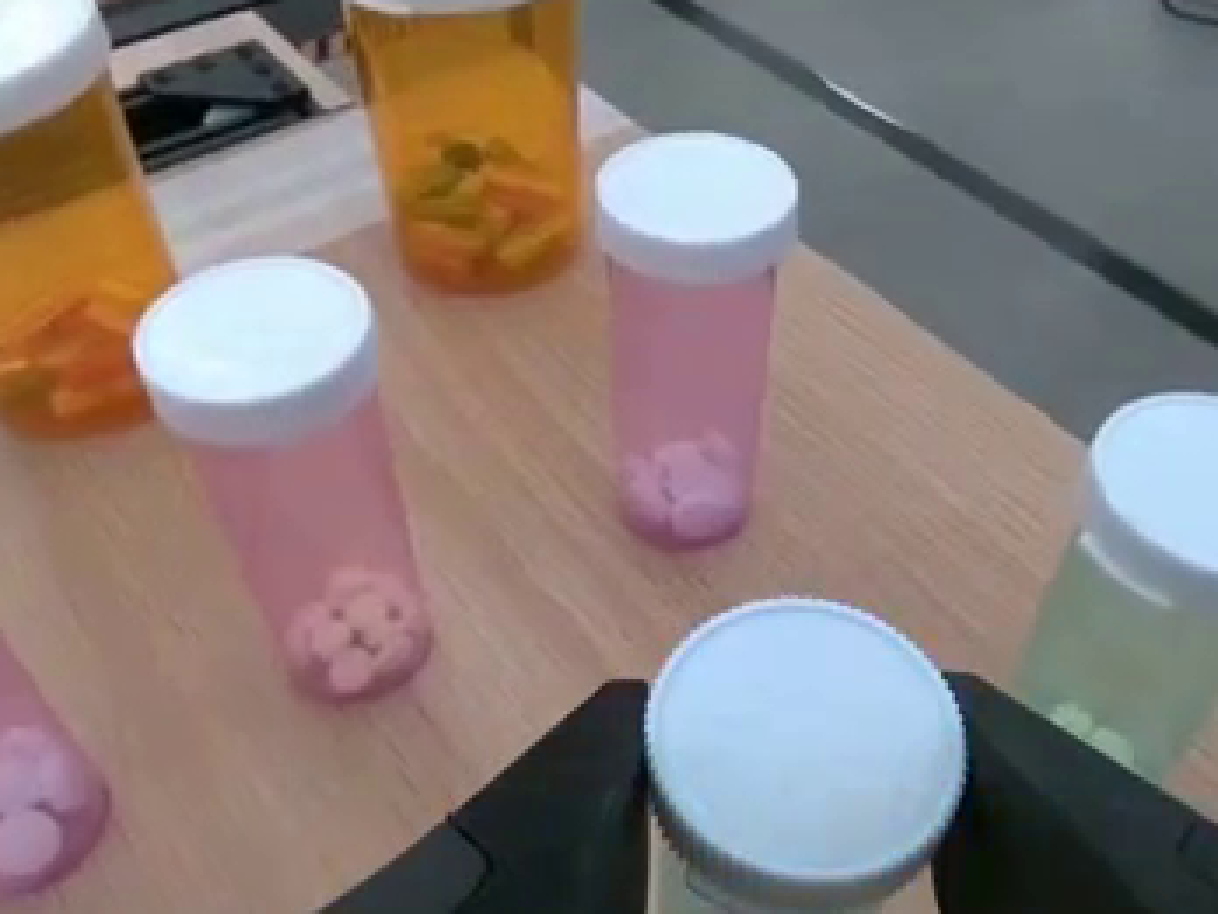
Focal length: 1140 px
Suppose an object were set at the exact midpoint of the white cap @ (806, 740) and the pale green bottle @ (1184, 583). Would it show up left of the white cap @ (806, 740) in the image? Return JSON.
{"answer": "no"}

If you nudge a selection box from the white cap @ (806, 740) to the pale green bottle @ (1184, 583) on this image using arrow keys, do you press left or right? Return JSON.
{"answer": "right"}

